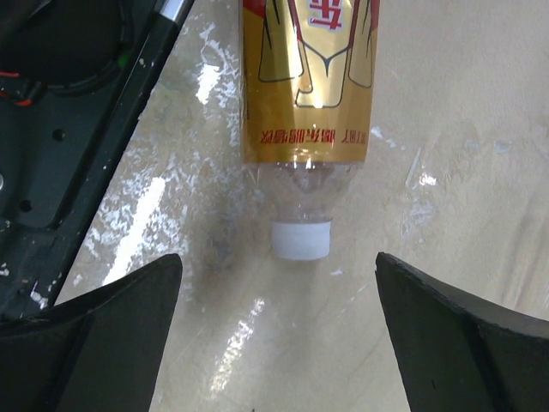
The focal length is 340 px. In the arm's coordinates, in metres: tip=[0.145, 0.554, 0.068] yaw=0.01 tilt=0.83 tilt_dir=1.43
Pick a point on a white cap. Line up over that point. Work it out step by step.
White cap: at (296, 240)
Where the gripper would land: (271, 244)
Offset right in the image ~ 0.011 m
Offset up in the image ~ 0.003 m
Image right, in the arm's axes = (cos(yaw), sin(yaw)) = (cos(0.01), sin(0.01)) = (1.000, 0.010)
Image up, in the arm's axes = (-sin(yaw), cos(yaw)) = (-0.010, 1.000)
Move = offset right * image right + offset up * image up = 0.011 * (1.000, 0.010) + 0.003 * (-0.010, 1.000) = (0.011, 0.003) m
Target = tip + move = (0.145, 0.554) + (0.011, 0.003) = (0.156, 0.557) m
Distance to move = sqrt(0.011**2 + 0.003**2) = 0.011 m
Lined up already (within 0.02 m)? 0.011 < 0.02, so yes
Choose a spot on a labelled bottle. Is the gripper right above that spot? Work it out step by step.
Labelled bottle: at (310, 49)
Where the gripper would land: (271, 244)
Offset right in the image ~ 0.011 m
Offset up in the image ~ 0.084 m
Image right, in the arm's axes = (cos(yaw), sin(yaw)) = (cos(0.01), sin(0.01)) = (1.000, 0.010)
Image up, in the arm's axes = (-sin(yaw), cos(yaw)) = (-0.010, 1.000)
Move = offset right * image right + offset up * image up = 0.011 * (1.000, 0.010) + 0.084 * (-0.010, 1.000) = (0.010, 0.084) m
Target = tip + move = (0.145, 0.554) + (0.010, 0.084) = (0.155, 0.638) m
Distance to move = sqrt(0.010**2 + 0.084**2) = 0.085 m
Lined up (within 0.02 m)? 0.085 >= 0.02, so no
